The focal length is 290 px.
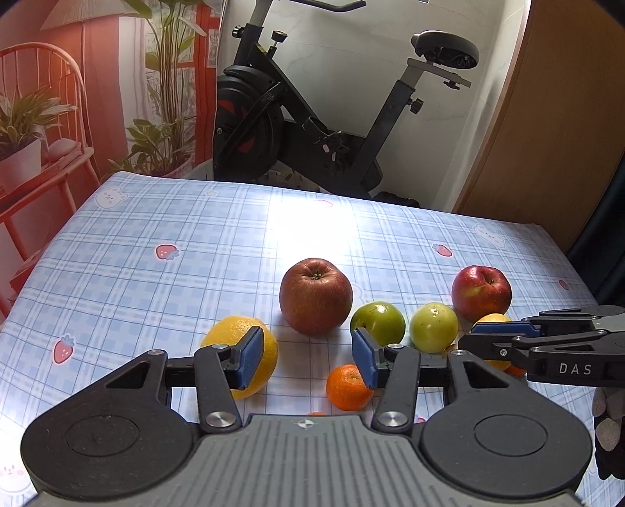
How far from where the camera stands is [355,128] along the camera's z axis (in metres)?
1.215

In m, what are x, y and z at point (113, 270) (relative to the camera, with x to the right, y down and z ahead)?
(-0.218, 0.004, 0.274)

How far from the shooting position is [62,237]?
294mm

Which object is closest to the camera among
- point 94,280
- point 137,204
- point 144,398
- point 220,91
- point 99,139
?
point 144,398

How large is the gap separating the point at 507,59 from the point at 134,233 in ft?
3.173

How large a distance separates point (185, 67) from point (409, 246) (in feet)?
2.799

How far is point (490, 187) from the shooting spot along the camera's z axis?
1.750ft

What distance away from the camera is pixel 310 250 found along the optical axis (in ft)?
1.128

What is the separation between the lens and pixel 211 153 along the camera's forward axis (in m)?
1.041

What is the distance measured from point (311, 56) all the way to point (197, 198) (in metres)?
1.036

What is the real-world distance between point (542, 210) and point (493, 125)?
222 mm

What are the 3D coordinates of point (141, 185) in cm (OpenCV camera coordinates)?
(-27.0, -13.2, 40.4)

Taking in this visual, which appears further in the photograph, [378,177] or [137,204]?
[378,177]

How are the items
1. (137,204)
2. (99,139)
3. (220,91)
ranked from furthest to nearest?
1. (220,91)
2. (99,139)
3. (137,204)

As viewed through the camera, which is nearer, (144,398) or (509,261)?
(144,398)

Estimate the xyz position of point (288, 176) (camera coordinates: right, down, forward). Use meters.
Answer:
(-0.093, -0.402, 1.256)

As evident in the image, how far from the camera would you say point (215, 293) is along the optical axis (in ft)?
0.914

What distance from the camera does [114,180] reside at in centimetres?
40.4

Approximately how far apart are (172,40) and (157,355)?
0.922 m

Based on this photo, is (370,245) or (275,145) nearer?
(370,245)

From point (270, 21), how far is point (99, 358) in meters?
1.287

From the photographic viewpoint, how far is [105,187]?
385 mm

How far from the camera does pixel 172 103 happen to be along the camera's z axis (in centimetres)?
74.1
